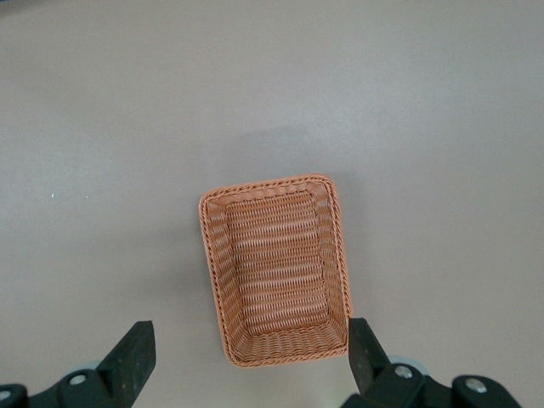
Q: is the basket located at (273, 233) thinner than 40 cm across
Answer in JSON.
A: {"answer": true}
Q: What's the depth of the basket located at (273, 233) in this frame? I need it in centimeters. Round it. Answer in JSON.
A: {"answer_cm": 63}
